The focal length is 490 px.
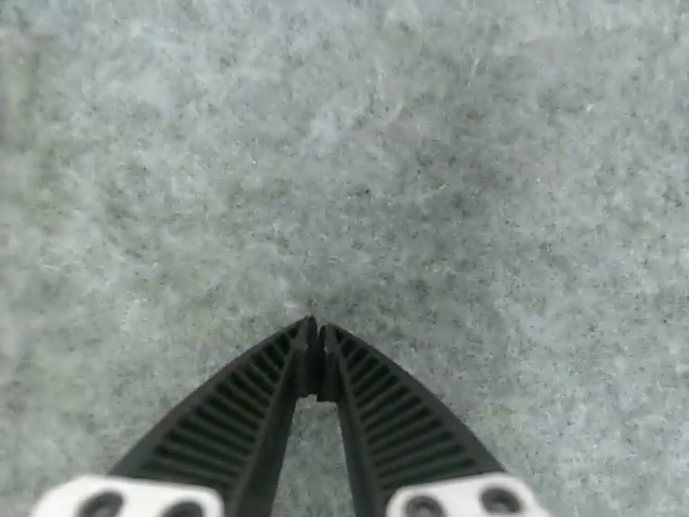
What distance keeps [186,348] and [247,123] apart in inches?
2.69

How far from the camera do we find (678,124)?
17.2cm

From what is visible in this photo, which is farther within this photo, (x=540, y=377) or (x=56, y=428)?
(x=540, y=377)

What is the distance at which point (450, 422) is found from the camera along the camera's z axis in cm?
9.1

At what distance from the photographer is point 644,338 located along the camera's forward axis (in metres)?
0.160

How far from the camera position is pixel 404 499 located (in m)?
0.072

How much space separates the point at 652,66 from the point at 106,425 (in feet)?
0.693

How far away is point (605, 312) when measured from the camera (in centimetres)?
15.9

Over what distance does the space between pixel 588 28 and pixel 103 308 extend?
0.597 ft

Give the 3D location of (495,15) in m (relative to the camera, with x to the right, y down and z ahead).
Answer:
(0.053, -0.080, 0.166)

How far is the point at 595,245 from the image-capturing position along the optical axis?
0.162 metres

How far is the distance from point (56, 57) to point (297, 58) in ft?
0.228

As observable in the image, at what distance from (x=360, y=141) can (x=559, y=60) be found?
77 millimetres

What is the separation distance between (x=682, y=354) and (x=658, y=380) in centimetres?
1.3

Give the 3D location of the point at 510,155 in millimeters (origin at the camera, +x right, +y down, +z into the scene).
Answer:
(56, -32, 161)

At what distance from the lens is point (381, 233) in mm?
150

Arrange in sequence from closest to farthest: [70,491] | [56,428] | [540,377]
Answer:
[70,491], [56,428], [540,377]

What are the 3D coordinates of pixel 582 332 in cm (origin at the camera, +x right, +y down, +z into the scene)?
(7.8, 2.5, 15.7)

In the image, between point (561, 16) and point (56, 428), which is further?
point (561, 16)

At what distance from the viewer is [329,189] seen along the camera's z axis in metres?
0.149

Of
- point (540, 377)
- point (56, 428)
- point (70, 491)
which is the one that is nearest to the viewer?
point (70, 491)

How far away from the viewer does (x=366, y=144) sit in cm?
15.3

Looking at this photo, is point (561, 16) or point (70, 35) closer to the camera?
point (70, 35)
